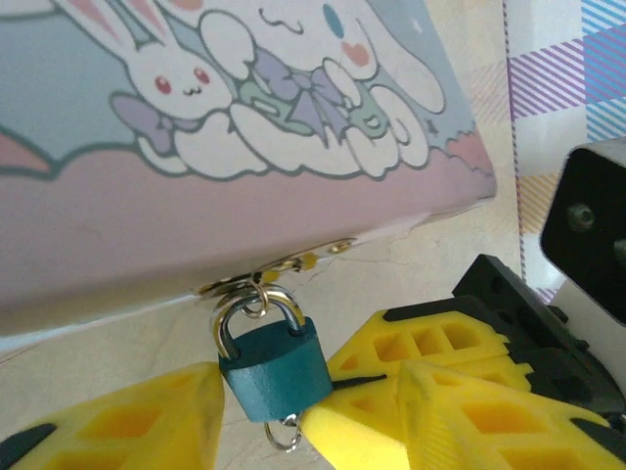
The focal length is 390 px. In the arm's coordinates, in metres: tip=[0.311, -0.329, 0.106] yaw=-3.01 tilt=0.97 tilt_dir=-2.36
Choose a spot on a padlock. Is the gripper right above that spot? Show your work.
Padlock: pixel (277, 363)
Spot straight below the gripper: (145, 338)
Gap right in the image ≈ -0.005 m, ignoring height (the point only appears right of the landing spot because of the viewpoint)
Gap up in the image ≈ 0.005 m, ignoring height (the point only appears below the landing spot because of the viewpoint)
Image right, in the arm's axes = (cos(yaw), sin(yaw)) = (cos(-3.01), sin(-3.01)) = (-0.991, -0.131)
Image up, in the arm's axes = (-sin(yaw), cos(yaw)) = (0.131, -0.991)
Move = gap right · image right + gap up · image up = -0.005 · (-0.991, -0.131) + 0.005 · (0.131, -0.991) = (0.006, -0.004) m
New position = tip + move = (0.311, -0.329) + (0.006, -0.004) = (0.317, -0.333) m
Length of the move = √(0.006² + (-0.004)²) = 0.007 m
Lined up (within 0.02 m)? 0.007 < 0.02, so yes
